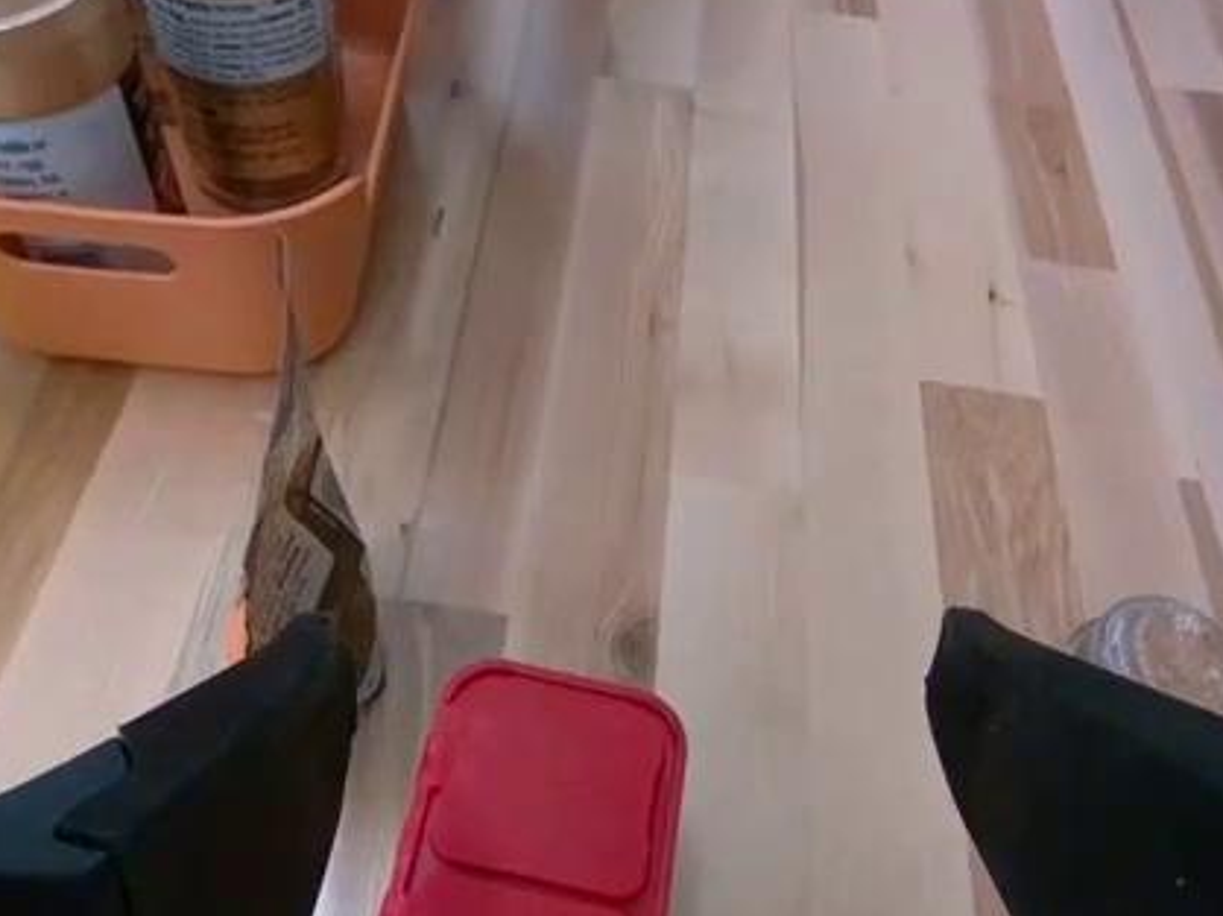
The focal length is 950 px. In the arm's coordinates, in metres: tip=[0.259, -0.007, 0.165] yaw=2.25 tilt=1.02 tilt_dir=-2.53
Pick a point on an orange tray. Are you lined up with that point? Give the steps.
Orange tray: at (188, 317)
Spot straight below the gripper: (574, 858)
Error right in the picture ≈ -0.108 m
Error up in the picture ≈ 0.159 m
Picture right, in the arm's axes = (cos(yaw), sin(yaw)) = (cos(2.25), sin(2.25)) = (-0.628, 0.778)
Picture up, in the arm's axes = (-sin(yaw), cos(yaw)) = (-0.778, -0.628)
Move = error right · picture right + error up · picture up = -0.108 · (-0.628, 0.778) + 0.159 · (-0.778, -0.628) = (-0.056, -0.184) m
New position = tip + move = (0.259, -0.007) + (-0.056, -0.184) = (0.203, -0.191) m
Length of the move = √((-0.056)² + (-0.184)²) = 0.192 m
Lined up (within 0.02 m)? 0.192 ≥ 0.02, so no
